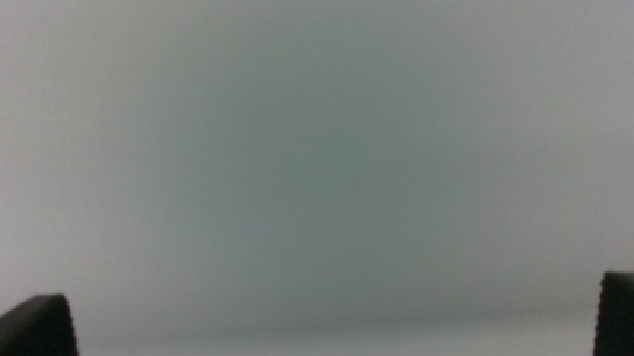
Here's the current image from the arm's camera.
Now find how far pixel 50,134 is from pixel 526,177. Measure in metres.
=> about 0.441 meters
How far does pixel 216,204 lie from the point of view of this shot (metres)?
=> about 0.618 meters
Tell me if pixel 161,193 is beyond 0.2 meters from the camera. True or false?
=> true
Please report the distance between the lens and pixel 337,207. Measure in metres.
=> about 0.625 meters
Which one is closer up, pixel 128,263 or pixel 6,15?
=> pixel 6,15
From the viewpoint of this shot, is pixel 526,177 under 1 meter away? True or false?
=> true
